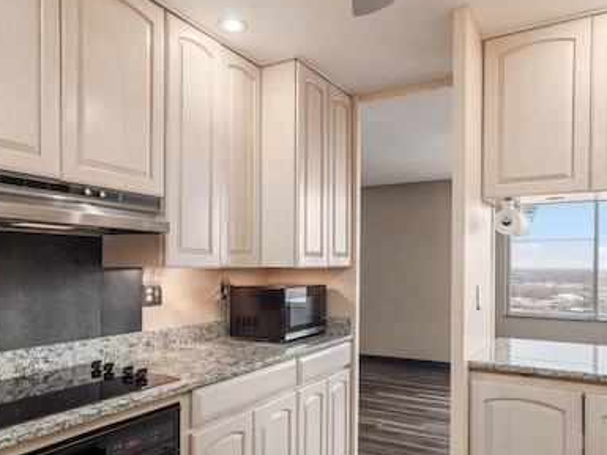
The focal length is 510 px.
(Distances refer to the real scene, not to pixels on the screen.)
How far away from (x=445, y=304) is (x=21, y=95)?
5503 mm

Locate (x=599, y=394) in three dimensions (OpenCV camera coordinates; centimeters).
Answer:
(112, 63, 186)

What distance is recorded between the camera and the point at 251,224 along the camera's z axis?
2630mm

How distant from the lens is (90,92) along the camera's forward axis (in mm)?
1837

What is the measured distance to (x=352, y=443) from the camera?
3.01 m

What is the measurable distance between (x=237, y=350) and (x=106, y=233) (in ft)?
2.65

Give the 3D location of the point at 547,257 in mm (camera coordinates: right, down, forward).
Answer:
(2917, 367, 6023)

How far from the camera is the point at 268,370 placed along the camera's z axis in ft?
7.34

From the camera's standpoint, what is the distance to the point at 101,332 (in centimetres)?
219

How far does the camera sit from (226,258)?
243 centimetres

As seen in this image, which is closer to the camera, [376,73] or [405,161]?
[376,73]

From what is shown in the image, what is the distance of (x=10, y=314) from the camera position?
187 centimetres

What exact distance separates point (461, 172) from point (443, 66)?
941mm

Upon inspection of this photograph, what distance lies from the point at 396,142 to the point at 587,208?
2799 millimetres

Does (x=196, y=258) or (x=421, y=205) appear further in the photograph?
(x=421, y=205)

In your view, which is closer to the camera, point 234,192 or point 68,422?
point 68,422

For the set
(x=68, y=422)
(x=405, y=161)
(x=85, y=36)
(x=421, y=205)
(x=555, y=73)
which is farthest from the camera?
(x=421, y=205)

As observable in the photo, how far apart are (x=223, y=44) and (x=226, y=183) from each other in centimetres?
66

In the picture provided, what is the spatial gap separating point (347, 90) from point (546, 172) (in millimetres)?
1369

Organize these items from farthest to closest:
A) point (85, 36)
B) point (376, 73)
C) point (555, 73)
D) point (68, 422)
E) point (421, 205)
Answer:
point (421, 205)
point (376, 73)
point (555, 73)
point (85, 36)
point (68, 422)

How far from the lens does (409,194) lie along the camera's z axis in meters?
6.60

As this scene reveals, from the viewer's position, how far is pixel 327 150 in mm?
2938

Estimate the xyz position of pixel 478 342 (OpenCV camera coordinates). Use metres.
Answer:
(0.81, 0.53, 2.30)
